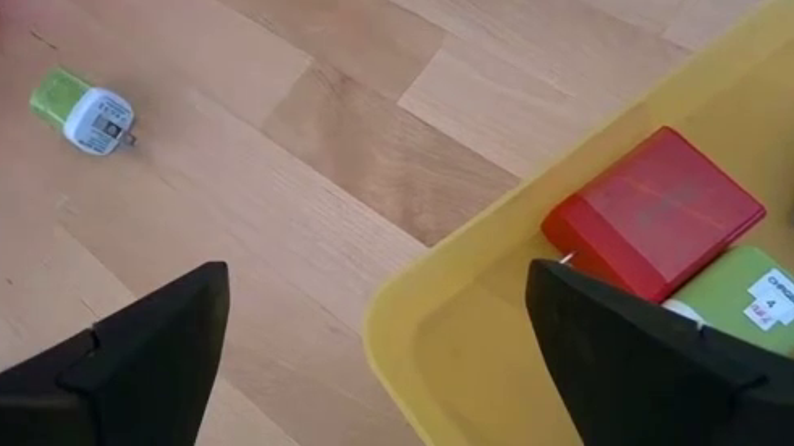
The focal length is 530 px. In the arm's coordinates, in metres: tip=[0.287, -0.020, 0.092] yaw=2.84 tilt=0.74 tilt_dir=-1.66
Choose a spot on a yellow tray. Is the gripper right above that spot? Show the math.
Yellow tray: pixel (469, 309)
Going straight down, the gripper lands at: (415, 339)
Offset right in the image ~ 0.023 m
Offset up in the image ~ 0.011 m
Image right, in the arm's axes = (cos(yaw), sin(yaw)) = (cos(2.84), sin(2.84)) = (-0.955, 0.297)
Image up, in the arm's axes = (-sin(yaw), cos(yaw)) = (-0.297, -0.955)
Move = offset right * image right + offset up * image up = 0.023 * (-0.955, 0.297) + 0.011 * (-0.297, -0.955) = (-0.025, -0.004) m
New position = tip + move = (0.287, -0.020) + (-0.025, -0.004) = (0.262, -0.024) m
Distance to move = sqrt((-0.025)**2 + (-0.004)**2) = 0.025 m
Lined up (within 0.02 m)? 0.025 >= 0.02, so no
